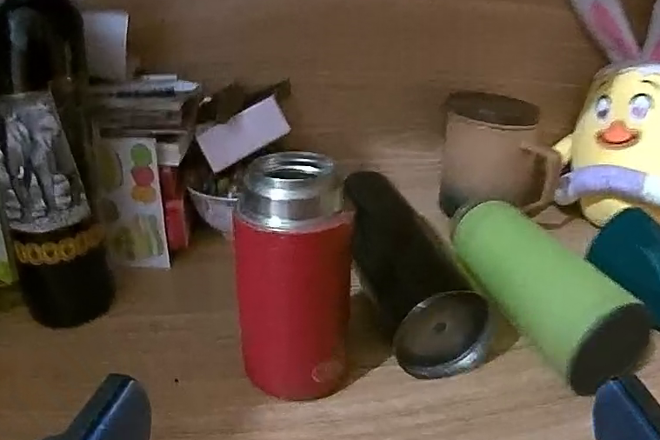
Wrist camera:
Prompt: To get the red cup sliding away from the mug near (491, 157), which side of it do I hit, left or right, camera view?
Response: right

Prompt: If the mug is struck on the side facing toward the red cup, which way does it get knocked from the camera's view, left or right?
Response: right

Prompt: Considering only the chick toy and the red cup, is the chick toy in the foreground or the background?
Response: the background

Prompt: Suppose a radar at the camera lens pinged once. Would the echo off the red cup arrive before the echo off the mug?
Response: yes

Prompt: Picture a shutter sliding down over the image from the top. Which gets covered first: the chick toy or the red cup?
Response: the chick toy

